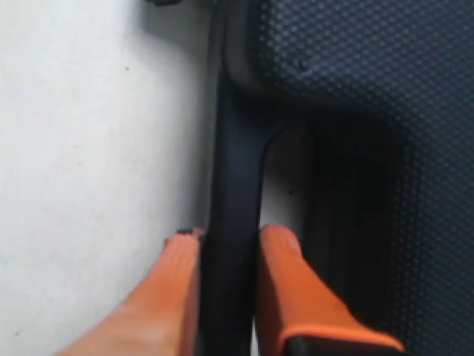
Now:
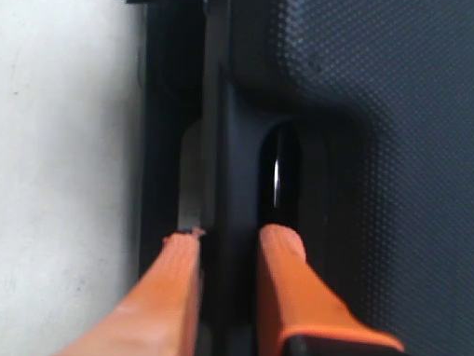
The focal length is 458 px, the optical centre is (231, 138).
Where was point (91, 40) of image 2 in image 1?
hidden
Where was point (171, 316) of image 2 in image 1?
on the gripper
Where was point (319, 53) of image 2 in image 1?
moved
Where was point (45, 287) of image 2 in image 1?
hidden
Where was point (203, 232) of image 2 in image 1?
on the gripper
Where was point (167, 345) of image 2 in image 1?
on the gripper
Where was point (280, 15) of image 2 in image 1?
moved
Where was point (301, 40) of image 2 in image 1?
moved
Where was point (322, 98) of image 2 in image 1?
moved
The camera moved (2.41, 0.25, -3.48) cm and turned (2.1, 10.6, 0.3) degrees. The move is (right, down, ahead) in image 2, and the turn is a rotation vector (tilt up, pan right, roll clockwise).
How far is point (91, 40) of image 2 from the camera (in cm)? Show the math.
Match in image 1: hidden, so can't triangulate
Depth ≈ 17.9 cm
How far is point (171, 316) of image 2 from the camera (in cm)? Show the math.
Match in image 1: it moves with the camera, so can't triangulate
Depth ≈ 7.6 cm
